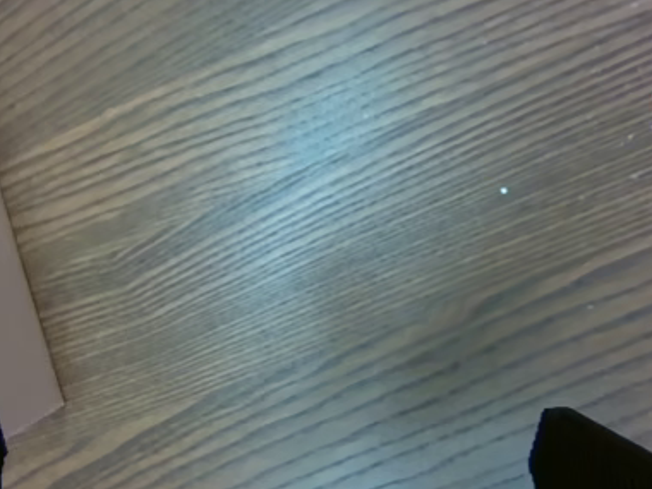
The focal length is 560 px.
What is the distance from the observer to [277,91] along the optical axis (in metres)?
0.282

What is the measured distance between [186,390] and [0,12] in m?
0.239

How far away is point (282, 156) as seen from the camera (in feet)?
0.931

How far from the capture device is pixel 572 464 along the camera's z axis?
88mm

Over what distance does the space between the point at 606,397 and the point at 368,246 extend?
0.425ft

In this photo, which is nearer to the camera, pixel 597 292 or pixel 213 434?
pixel 597 292

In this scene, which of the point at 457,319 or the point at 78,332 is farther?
the point at 78,332

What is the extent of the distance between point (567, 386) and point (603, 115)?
0.126 metres

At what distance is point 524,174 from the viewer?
27.3cm

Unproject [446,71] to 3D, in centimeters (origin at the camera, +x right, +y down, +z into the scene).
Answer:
(5.7, -8.3, 27.4)

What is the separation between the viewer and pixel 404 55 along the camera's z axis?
275mm

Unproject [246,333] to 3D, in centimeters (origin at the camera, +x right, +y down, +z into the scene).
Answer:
(-4.2, 4.7, 29.0)

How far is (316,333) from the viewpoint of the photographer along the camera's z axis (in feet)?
0.940

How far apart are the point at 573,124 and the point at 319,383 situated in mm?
173

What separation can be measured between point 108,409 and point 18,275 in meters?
0.091

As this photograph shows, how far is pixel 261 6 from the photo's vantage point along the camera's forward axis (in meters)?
0.281

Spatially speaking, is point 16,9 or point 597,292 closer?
point 597,292

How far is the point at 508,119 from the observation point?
272 mm

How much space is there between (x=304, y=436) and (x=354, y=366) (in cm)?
4.6

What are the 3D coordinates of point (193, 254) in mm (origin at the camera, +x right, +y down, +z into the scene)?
(-71, 5, 291)

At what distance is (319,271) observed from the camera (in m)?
0.285
